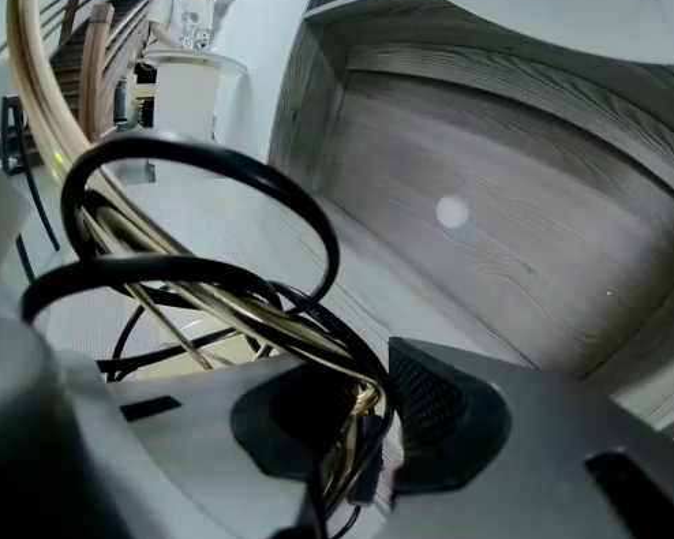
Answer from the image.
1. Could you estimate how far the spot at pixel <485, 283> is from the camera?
Roughly 24.1 centimetres from the viewpoint.
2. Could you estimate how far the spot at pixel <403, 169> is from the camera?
Roughly 29.5 centimetres from the viewpoint.
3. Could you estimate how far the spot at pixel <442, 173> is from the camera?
Roughly 24.8 centimetres from the viewpoint.
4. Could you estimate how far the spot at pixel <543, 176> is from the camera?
Roughly 14.7 centimetres from the viewpoint.
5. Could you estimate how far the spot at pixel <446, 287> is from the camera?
Roughly 28.9 centimetres from the viewpoint.
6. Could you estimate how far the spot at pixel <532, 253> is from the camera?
Roughly 18.2 centimetres from the viewpoint.
